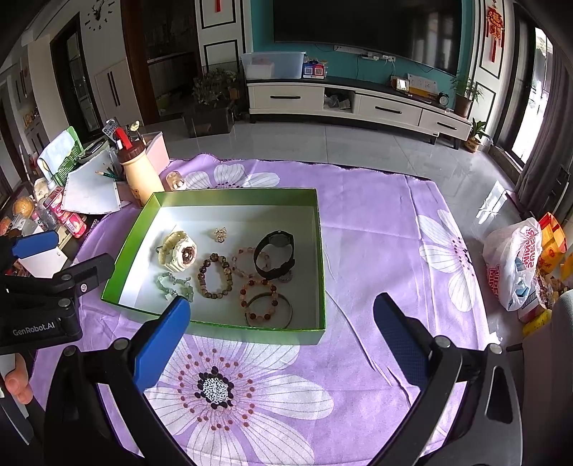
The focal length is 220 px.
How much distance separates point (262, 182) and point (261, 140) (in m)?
1.22

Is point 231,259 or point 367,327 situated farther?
point 231,259

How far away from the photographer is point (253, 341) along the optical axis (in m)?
0.24

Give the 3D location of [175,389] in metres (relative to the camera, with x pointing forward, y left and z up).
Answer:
(0.199, 0.134, -0.194)

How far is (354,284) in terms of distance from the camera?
29.4cm

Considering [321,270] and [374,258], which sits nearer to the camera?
[321,270]

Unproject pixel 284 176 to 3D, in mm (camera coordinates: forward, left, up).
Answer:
(462, -3, 122)

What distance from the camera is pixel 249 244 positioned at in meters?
0.34

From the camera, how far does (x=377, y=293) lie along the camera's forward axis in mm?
282

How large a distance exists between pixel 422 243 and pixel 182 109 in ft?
9.40

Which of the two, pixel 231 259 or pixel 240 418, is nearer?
pixel 240 418

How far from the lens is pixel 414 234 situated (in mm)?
348

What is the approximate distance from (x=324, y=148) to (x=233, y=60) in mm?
1207

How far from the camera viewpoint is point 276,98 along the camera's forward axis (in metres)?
1.51

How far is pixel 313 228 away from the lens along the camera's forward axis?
13.35 inches

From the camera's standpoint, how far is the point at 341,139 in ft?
4.92

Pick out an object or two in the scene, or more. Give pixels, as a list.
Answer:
- dark bangle (269,312)

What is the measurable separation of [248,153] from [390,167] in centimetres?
96.2
